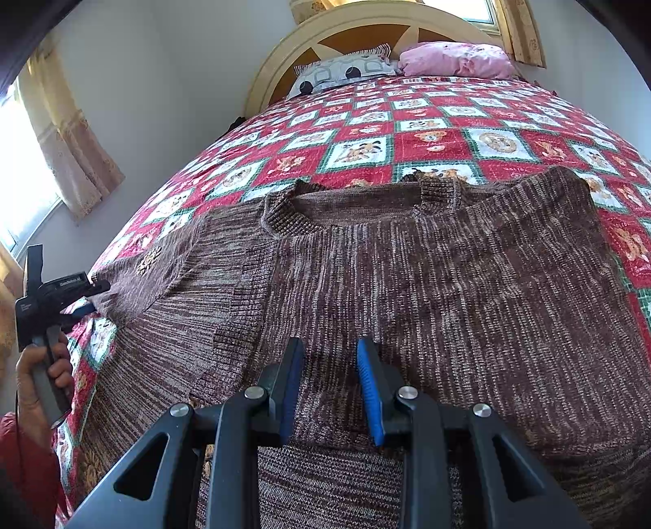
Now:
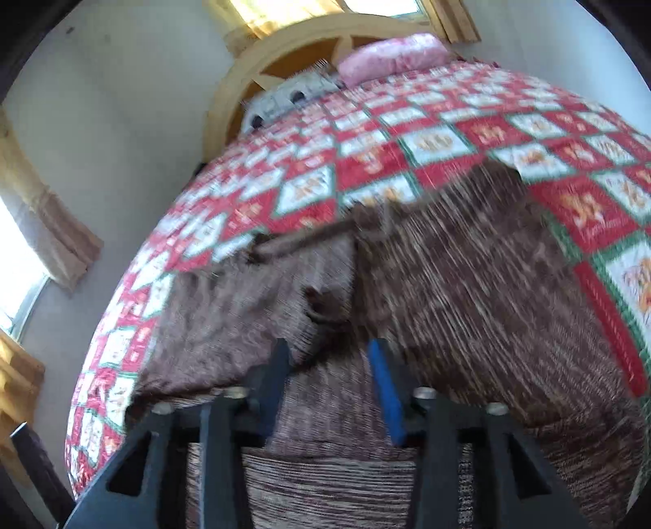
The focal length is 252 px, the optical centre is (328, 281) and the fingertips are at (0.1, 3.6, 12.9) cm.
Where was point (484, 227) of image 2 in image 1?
[556, 231]
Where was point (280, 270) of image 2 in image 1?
[322, 224]
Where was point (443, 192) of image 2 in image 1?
[518, 184]
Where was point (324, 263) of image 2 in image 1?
[374, 226]
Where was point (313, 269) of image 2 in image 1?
[360, 230]
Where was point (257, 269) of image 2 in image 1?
[295, 218]
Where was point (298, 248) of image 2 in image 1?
[346, 205]
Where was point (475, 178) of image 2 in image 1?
[551, 181]
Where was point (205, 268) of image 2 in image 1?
[232, 209]
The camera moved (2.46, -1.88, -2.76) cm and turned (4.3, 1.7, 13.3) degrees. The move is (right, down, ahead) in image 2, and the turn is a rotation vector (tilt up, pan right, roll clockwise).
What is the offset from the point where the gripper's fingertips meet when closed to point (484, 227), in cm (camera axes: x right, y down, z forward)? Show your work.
Same point in image 1: (556, 231)
Lens distortion: too large to triangulate
Depth by eye ≈ 13.9 cm
Right of the camera ≈ 10.3 cm
Down from the camera ≈ -3.5 cm
Offset = (right, down, depth) - fingertips = (10.3, -3.5, 13.9) - (0.1, 3.6, 12.9) = (10.2, -7.1, 1.0) cm
Would closing now pinch that exact spot? no
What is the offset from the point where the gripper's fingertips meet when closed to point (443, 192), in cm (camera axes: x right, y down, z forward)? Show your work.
Same point in image 1: (518, 184)
Lens distortion: too large to triangulate
Depth by eye ≈ 17.0 cm
Right of the camera ≈ 8.8 cm
Down from the camera ≈ -6.8 cm
Offset = (right, down, depth) - fingertips = (8.8, -6.8, 17.0) - (0.1, 3.6, 12.9) = (8.7, -10.4, 4.1) cm
Would closing now pinch that exact spot? no
